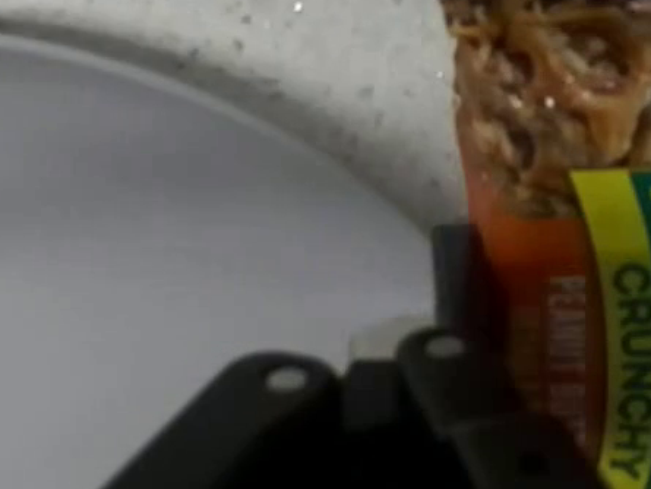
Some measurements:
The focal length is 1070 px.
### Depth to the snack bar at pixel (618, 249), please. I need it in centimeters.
14.3

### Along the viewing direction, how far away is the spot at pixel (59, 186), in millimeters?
229

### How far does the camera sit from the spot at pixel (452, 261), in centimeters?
15.3

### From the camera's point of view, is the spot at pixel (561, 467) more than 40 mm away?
yes

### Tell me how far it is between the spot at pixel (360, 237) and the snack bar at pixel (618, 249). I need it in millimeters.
94

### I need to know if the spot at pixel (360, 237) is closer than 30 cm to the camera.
yes

